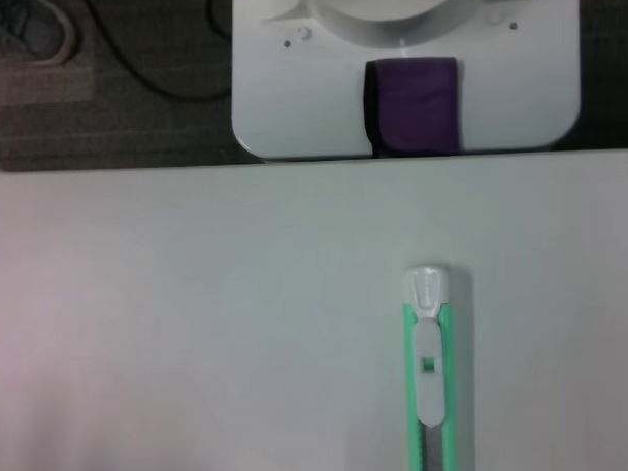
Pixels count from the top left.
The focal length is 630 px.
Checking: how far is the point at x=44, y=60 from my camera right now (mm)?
Around 1181 mm.

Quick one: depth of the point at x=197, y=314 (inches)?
Around 9.4 in.

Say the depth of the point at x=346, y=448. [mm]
Around 226 mm.

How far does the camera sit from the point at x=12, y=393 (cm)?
Around 25.3 cm.

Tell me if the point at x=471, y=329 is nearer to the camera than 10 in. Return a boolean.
True

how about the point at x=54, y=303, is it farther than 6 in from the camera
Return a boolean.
True

